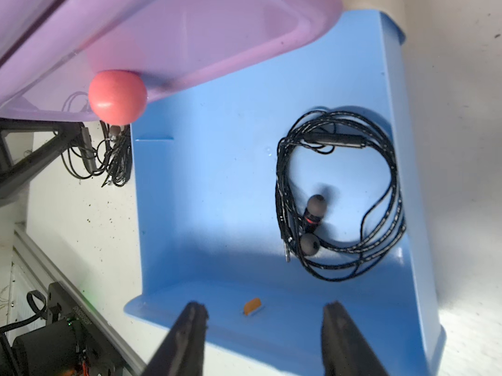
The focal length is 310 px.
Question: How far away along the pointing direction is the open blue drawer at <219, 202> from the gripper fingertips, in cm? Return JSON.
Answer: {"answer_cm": 13.8}

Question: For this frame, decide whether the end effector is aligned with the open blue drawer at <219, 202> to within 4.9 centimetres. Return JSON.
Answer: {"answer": false}

